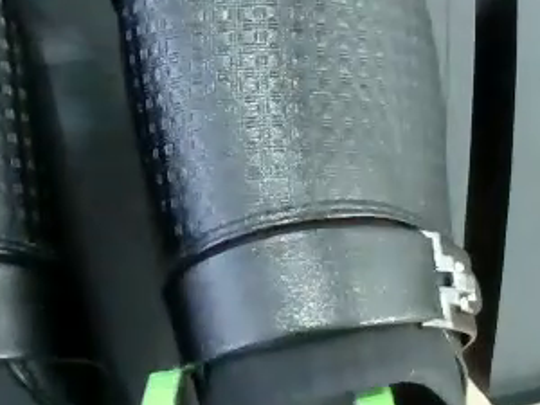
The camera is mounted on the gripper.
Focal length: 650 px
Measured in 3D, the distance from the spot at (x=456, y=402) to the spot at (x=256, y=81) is 83mm.
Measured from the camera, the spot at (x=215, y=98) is 141mm away.
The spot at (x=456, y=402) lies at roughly 134mm from the camera.
